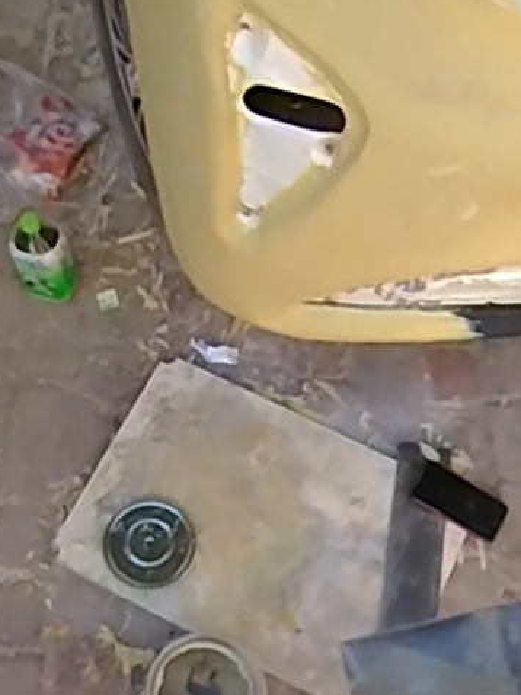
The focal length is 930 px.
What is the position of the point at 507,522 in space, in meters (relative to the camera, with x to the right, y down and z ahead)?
(0.405, 0.289, 1.520)

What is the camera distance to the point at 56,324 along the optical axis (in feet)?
5.417

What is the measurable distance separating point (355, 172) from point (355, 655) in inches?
30.36

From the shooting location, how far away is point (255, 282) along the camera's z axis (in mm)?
1265

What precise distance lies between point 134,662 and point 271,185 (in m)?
0.769

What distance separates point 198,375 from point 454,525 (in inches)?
19.46

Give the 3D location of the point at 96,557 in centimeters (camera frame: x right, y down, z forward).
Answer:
(-26.1, 33.5, 145.7)

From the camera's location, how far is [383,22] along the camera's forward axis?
3.068ft

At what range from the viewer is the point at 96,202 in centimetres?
173.2

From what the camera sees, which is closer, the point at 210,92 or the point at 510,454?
the point at 210,92

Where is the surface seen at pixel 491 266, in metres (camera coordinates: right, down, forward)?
(0.292, -0.101, 1.199)

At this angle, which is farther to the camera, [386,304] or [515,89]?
[386,304]

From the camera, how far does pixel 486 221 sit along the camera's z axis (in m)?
1.101

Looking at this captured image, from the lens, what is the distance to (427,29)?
932 millimetres

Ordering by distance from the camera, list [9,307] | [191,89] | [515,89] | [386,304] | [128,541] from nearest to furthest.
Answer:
1. [515,89]
2. [191,89]
3. [386,304]
4. [128,541]
5. [9,307]

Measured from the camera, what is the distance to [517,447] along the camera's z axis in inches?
61.80

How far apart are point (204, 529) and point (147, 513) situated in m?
0.095

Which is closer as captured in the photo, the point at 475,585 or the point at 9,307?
the point at 475,585

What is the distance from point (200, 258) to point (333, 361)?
0.446 metres

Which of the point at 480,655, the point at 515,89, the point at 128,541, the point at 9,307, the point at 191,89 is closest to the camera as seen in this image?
the point at 480,655

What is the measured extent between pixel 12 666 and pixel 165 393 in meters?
0.503

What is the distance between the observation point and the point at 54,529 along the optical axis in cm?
147.9

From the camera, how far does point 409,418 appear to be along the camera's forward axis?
5.191 ft
